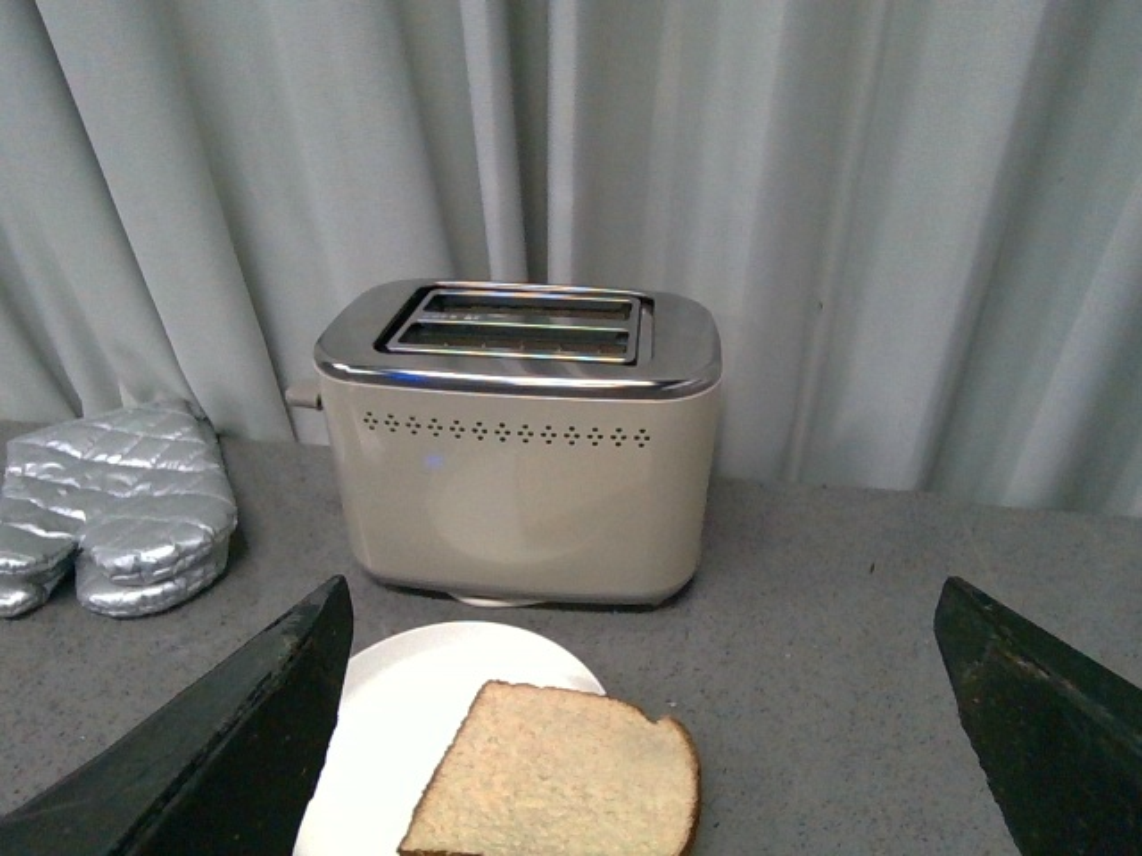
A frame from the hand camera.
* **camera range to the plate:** 420 millimeters
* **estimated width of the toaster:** 236 millimeters
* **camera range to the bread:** 355 millimeters
